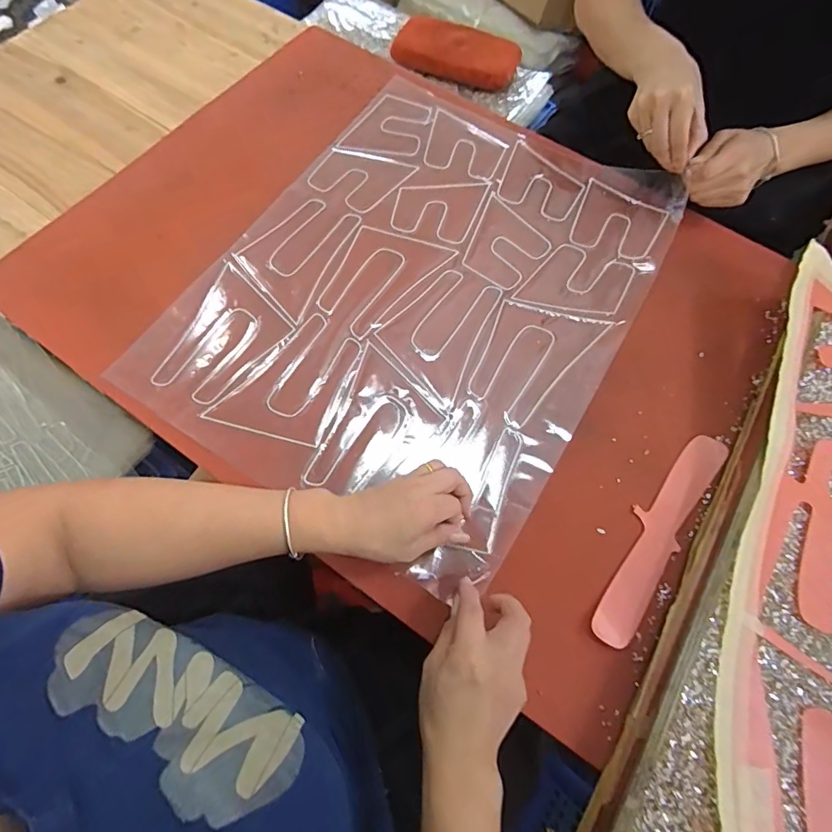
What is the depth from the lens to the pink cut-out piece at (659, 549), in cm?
45.7
